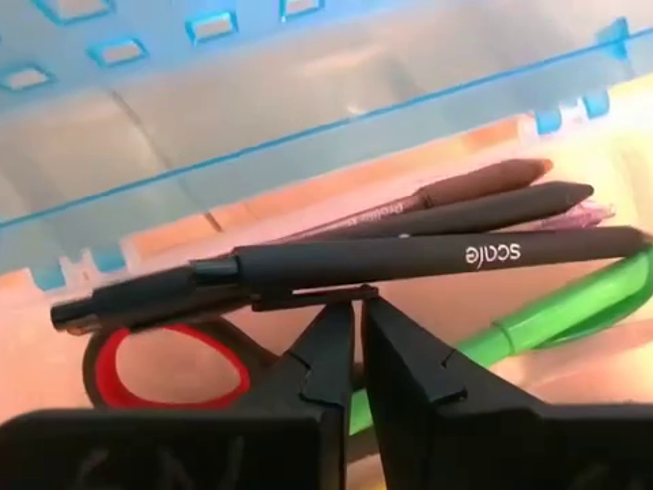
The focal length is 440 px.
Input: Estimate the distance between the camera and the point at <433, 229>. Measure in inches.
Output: 4.5 in
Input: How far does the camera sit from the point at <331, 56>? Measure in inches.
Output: 6.0 in
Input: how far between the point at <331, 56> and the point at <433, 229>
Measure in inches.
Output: 3.0 in
